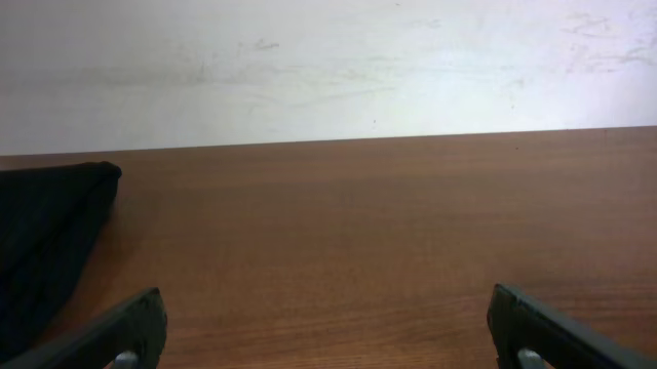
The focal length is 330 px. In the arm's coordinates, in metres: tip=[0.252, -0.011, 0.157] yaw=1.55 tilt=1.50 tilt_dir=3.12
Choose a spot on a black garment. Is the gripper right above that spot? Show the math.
Black garment: pixel (55, 199)
Going straight down, the gripper lands: below the picture
Error right in the picture ≈ -0.270 m
Error up in the picture ≈ 0.208 m
Picture right, in the arm's axes = (cos(yaw), sin(yaw)) = (cos(1.55), sin(1.55)) = (0.021, 1.000)
Picture up, in the arm's axes = (-sin(yaw), cos(yaw)) = (-1.000, 0.021)
Move = error right · picture right + error up · picture up = -0.270 · (0.021, 1.000) + 0.208 · (-1.000, 0.021) = (-0.214, -0.266) m
Target = tip + move = (0.252, -0.011) + (-0.214, -0.266) = (0.038, -0.277) m
Length of the move = √((-0.214)² + (-0.266)²) = 0.341 m
Lined up (within 0.02 m)? 0.341 ≥ 0.02, so no
